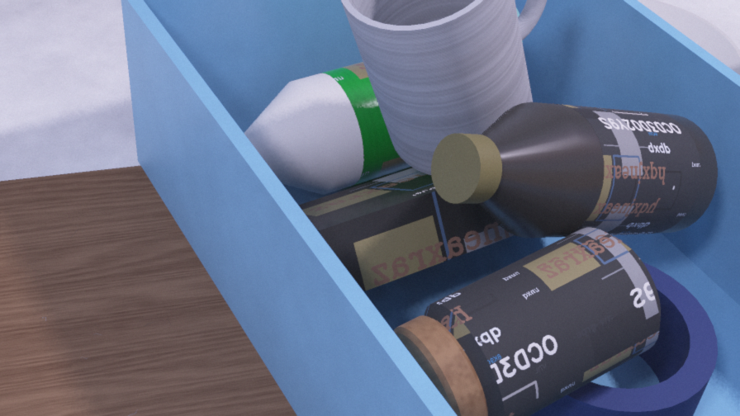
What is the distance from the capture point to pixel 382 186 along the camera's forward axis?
0.566 m

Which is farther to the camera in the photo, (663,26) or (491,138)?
(663,26)

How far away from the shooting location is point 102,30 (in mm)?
746

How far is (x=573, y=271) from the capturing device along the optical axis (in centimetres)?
43.6

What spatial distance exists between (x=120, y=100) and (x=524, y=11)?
0.935 ft

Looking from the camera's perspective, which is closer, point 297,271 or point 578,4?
point 297,271

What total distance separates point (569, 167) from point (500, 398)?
0.105 meters

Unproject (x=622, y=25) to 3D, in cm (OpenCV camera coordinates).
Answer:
(14.5, -10.5, 59.8)

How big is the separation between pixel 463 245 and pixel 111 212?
21.5cm

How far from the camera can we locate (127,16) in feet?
1.854

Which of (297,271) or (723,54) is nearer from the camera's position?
(297,271)

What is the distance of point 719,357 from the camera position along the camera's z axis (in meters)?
0.552

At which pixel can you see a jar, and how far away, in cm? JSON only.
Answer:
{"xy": [538, 327], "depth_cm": 42.1}

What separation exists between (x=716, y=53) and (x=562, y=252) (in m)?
0.369

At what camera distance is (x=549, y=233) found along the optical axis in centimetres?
46.6

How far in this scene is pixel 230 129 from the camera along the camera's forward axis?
48.0cm

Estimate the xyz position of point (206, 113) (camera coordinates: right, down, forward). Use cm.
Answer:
(-7.7, -4.5, 49.3)

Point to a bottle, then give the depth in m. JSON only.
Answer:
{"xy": [581, 171], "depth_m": 0.451}

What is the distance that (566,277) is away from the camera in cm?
43.4
